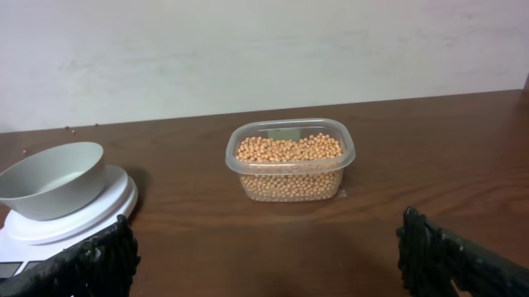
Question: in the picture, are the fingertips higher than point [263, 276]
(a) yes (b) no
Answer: (a) yes

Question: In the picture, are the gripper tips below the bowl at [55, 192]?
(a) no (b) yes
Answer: (b) yes

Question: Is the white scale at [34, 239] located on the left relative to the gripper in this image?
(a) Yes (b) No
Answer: (a) Yes

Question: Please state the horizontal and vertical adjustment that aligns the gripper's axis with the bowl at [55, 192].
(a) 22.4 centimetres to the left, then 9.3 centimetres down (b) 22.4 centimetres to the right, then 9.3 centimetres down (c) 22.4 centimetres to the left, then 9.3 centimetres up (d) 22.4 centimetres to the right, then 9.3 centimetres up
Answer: (a) 22.4 centimetres to the left, then 9.3 centimetres down

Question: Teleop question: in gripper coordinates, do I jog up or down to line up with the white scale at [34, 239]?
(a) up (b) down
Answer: (b) down

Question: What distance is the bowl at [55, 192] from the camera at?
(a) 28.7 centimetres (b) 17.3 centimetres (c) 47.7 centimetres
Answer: (a) 28.7 centimetres

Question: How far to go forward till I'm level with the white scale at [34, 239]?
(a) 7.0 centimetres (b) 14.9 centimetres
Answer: (b) 14.9 centimetres

